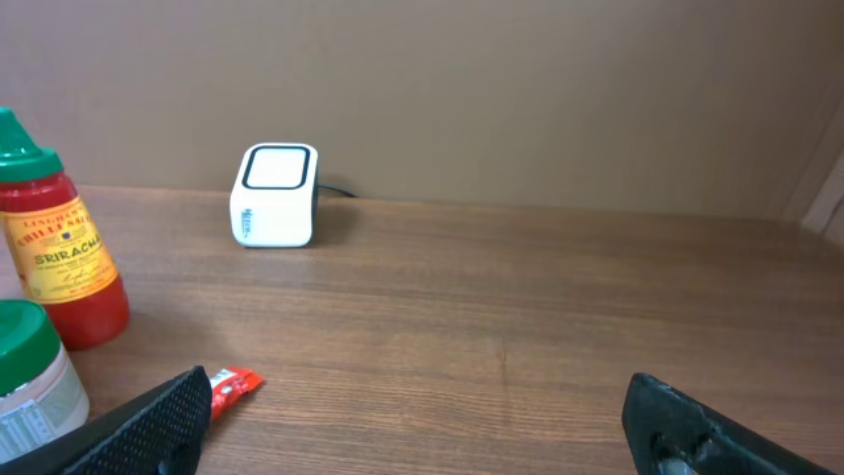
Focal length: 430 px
Sweeping the red sauce bottle at (71, 281) away from the thin red packet at (235, 380) means moving it which way in the image, left or right?
left
If the red sauce bottle at (71, 281) were pushed directly away from the white scanner, would it move to the right or left in the image?
left
